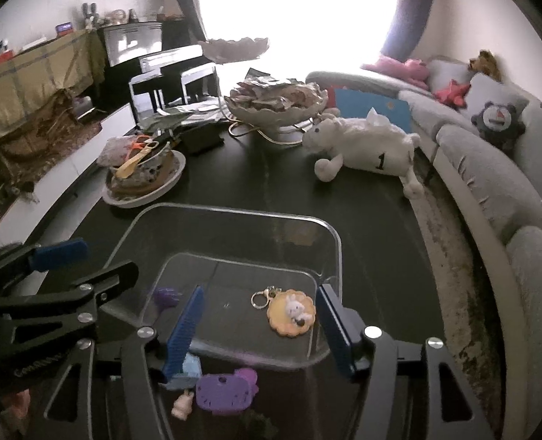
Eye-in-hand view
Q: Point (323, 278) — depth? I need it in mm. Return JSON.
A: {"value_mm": 273}
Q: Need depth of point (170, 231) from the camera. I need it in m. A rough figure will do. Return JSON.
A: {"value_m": 0.29}
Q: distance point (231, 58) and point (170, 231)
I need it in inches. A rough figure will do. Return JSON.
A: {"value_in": 17}
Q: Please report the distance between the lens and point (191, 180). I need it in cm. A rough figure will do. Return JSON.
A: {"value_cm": 46}
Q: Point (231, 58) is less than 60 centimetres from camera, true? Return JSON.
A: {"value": true}
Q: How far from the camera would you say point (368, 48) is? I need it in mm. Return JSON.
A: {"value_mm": 1770}
